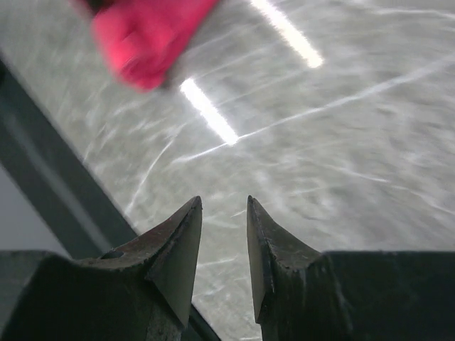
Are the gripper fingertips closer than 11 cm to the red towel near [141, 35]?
no
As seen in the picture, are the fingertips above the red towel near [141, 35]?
no
